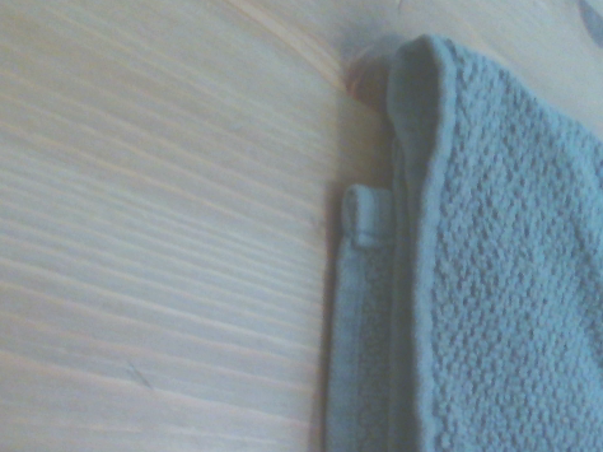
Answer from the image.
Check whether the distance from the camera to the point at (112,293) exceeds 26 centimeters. no
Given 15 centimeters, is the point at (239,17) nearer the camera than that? no
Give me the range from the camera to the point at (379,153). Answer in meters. roughly 0.226 meters
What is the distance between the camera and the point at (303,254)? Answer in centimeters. roughly 19.8 centimeters
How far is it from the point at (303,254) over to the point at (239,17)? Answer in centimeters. roughly 6.1 centimeters
